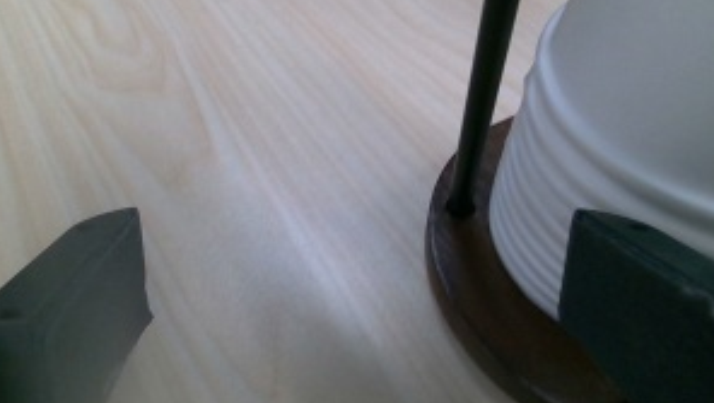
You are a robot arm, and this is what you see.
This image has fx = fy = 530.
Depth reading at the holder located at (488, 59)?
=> about 0.123 meters
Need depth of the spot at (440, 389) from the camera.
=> about 0.135 meters
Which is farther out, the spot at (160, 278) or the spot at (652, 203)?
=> the spot at (160, 278)
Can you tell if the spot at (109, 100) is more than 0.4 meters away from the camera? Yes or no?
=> no
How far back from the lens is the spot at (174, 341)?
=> about 0.141 meters
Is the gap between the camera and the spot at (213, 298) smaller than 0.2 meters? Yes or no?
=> yes
